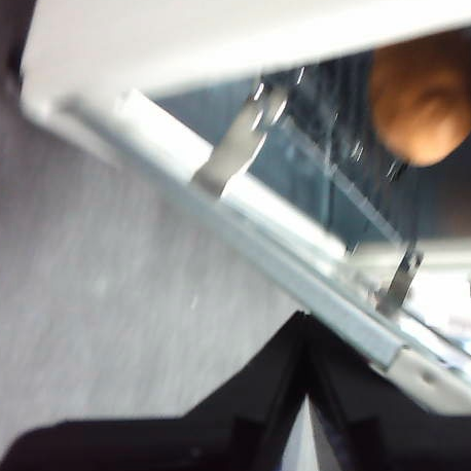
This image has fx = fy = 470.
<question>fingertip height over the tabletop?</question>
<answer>approx. 13.5 centimeters</answer>
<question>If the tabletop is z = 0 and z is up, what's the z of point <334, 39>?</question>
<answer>approx. 15.0 centimeters</answer>
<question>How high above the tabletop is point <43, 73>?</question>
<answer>approx. 5.9 centimeters</answer>
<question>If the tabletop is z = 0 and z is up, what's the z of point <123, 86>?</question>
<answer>approx. 8.6 centimeters</answer>
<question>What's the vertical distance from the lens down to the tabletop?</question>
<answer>approx. 18.7 centimeters</answer>
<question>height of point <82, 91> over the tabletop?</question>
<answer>approx. 7.2 centimeters</answer>
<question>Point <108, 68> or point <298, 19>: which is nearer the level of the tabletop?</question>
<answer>point <108, 68></answer>
